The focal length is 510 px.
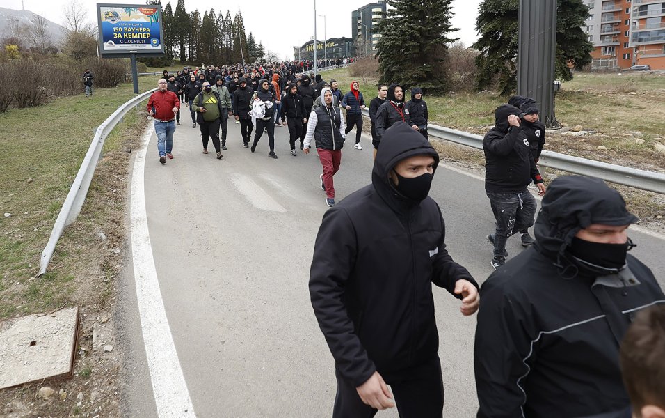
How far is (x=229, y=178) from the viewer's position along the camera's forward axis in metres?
10.4

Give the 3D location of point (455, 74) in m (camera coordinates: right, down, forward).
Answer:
(6.99, -7.62, 28.73)

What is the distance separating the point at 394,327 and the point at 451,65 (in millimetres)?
27767

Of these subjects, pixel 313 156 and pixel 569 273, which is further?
pixel 313 156

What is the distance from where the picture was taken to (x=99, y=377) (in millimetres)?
3756

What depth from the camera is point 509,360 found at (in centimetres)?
196

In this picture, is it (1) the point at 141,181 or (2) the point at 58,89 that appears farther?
(2) the point at 58,89

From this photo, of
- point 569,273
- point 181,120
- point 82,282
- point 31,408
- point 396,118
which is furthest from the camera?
point 181,120

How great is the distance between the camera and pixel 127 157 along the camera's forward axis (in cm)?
1245

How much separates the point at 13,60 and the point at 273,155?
2124 cm

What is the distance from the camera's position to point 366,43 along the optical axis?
7156 centimetres

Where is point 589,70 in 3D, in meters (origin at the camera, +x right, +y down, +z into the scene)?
(31.91, -17.14, 63.03)

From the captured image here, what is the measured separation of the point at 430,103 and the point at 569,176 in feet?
71.2

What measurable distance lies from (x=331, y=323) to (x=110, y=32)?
122 feet

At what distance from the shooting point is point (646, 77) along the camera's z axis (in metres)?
41.8

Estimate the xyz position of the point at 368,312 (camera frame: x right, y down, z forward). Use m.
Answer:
(0.17, 0.50, 2.46)

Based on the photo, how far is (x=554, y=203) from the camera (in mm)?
1967

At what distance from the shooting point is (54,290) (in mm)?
5098

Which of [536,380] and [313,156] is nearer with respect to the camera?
[536,380]

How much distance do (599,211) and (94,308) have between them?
14.5 feet

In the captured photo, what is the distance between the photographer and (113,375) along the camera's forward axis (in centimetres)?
378

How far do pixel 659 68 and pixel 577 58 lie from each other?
2723 inches

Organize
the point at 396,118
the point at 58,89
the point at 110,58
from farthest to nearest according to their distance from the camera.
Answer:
the point at 110,58 > the point at 58,89 > the point at 396,118
